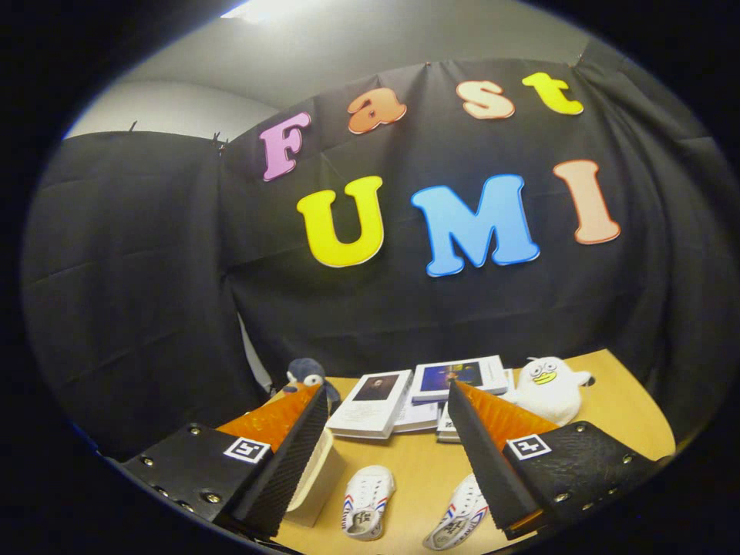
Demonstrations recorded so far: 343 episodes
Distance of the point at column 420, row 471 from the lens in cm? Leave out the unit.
36.1
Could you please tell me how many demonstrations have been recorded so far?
So far, 343 episodes have been recorded.
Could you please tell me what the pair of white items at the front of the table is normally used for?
They are shoes, which are normally worn to protect and cover the feet.
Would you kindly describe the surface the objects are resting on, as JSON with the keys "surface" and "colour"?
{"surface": "table", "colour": "light brown"}
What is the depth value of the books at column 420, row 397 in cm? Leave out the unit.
53.4
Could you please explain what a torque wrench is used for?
A torque wrench is used to tighten a nut or bolt to a specific torque.
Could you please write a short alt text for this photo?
A fisheye view of a gripper over a table with shoes, books and plush toys, in front of a black curtain with colourful letters.
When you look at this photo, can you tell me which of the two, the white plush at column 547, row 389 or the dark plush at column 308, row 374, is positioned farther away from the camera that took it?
dark plush
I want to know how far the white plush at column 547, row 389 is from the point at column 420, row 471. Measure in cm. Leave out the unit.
32.3
